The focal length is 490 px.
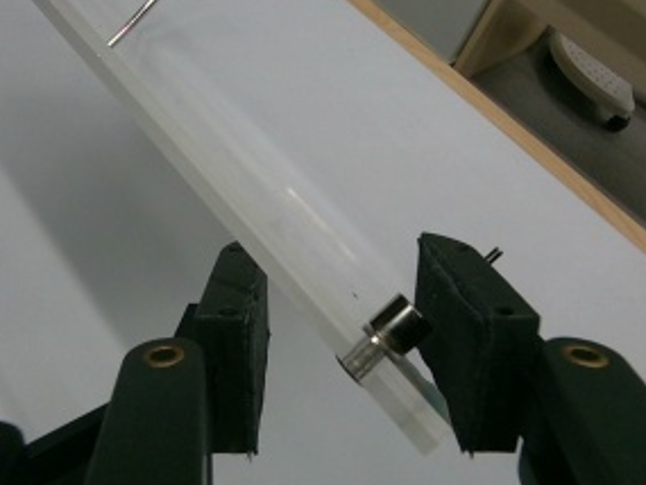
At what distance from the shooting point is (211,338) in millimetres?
74

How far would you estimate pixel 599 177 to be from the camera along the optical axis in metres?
1.539

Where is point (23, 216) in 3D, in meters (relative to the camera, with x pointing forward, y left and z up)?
(0.262, 0.164, 0.014)

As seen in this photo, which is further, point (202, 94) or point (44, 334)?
point (202, 94)

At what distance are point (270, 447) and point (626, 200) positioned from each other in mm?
1602

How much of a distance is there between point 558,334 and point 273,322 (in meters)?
0.192

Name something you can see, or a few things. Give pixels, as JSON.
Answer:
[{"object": "small metal stud", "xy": [384, 338]}]

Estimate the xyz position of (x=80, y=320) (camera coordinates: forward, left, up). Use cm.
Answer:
(23.9, 12.1, -3.9)

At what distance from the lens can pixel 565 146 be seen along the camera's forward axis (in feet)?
5.194

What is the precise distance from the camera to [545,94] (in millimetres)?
1733

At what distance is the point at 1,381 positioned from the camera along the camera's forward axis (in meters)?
0.214

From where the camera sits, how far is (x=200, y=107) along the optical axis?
0.350 metres

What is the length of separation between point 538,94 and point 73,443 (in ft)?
6.256

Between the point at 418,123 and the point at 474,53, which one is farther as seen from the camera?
the point at 474,53

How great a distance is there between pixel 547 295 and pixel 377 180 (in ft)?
0.465

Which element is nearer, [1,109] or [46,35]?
[1,109]

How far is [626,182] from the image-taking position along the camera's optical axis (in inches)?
61.57

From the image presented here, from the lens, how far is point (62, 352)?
0.750ft
